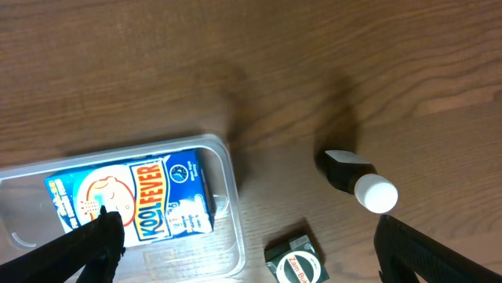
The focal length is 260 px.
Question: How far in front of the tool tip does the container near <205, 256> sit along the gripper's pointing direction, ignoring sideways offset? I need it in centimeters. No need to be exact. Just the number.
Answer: 18

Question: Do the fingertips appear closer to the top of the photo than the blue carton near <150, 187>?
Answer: no

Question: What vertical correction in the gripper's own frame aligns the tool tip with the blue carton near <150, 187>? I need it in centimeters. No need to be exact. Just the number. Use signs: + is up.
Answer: -10

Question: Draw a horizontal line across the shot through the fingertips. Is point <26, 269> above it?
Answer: no

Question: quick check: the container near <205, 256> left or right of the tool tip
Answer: left

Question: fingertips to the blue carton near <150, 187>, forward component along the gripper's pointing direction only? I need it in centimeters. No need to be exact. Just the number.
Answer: 17

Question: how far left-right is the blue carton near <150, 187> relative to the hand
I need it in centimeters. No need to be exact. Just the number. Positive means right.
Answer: -11

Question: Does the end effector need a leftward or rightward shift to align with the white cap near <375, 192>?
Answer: right

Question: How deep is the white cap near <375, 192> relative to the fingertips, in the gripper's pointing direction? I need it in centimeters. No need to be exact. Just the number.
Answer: 11

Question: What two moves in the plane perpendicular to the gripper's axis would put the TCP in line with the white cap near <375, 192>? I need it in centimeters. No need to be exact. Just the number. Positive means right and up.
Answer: [11, -6]

